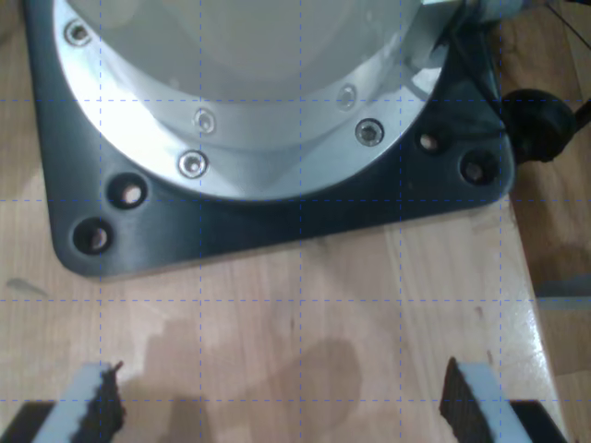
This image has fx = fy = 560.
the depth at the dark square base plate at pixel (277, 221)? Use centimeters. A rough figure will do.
17 centimetres
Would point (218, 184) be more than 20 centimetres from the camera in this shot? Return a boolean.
False
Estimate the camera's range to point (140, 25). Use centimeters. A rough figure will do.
8 centimetres
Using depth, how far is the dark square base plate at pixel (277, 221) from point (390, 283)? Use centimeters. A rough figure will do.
4 centimetres
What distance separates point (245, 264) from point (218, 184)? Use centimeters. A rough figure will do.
3 centimetres
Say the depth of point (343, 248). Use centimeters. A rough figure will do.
18 centimetres
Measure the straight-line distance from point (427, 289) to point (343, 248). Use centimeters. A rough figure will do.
3 centimetres
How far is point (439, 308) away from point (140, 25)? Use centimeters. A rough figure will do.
13 centimetres
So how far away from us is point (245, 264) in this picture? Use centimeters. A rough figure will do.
18 centimetres
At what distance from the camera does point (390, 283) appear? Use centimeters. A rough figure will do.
18 centimetres
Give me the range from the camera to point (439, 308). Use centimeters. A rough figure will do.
18 centimetres
